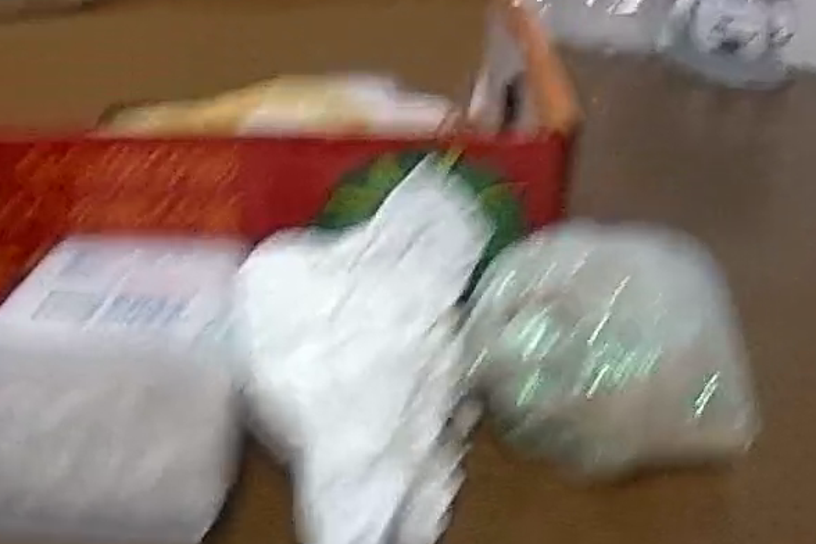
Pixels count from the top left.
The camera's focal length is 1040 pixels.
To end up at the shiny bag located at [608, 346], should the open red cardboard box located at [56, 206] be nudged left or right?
right
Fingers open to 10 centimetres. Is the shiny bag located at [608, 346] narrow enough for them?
yep
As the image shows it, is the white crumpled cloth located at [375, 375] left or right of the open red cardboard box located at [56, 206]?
right
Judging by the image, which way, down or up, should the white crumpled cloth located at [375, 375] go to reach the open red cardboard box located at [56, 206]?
up
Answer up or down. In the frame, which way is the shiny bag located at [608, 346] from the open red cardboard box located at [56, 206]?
down
